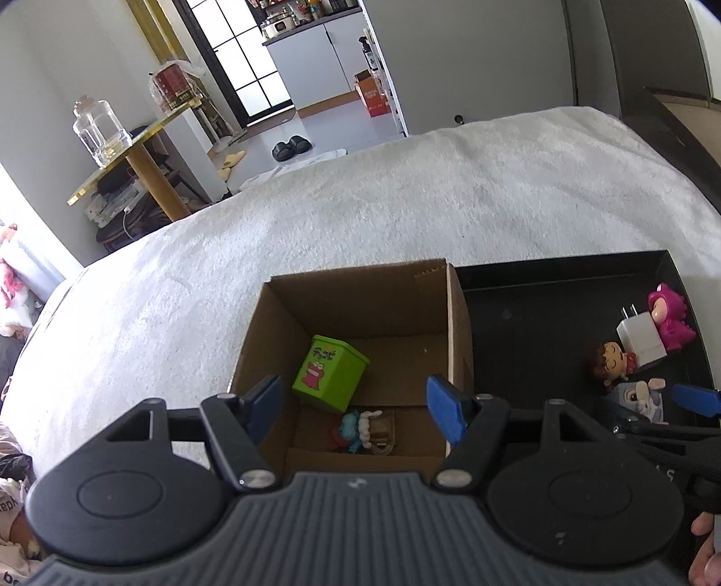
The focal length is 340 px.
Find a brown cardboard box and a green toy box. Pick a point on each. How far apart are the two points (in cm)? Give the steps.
Brown cardboard box: at (404, 314), depth: about 28.0 cm
Green toy box: at (329, 377), depth: about 24.7 cm
Difference in the image plane: about 7.6 cm
Depth difference = 28.0 - 24.7 = 3.3 cm
Straight-line distance = sqrt(difference in the image plane^2 + depth difference^2) = sqrt(7.6^2 + 3.3^2) = 8.3 cm
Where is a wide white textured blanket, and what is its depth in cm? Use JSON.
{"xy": [156, 320], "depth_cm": 50.4}
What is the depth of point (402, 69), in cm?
121.7
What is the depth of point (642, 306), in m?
0.236
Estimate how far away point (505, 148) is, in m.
0.480
